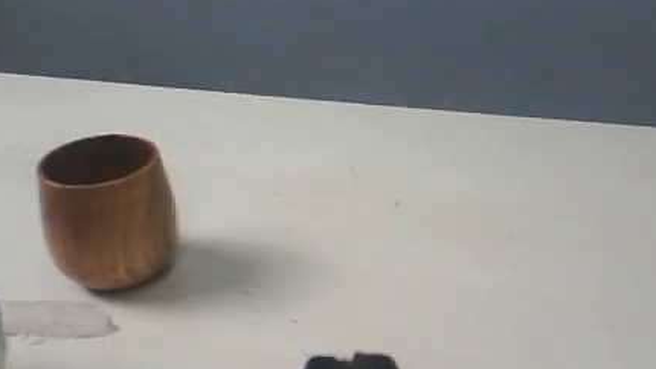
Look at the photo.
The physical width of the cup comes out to 7 cm.
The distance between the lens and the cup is 41 cm.
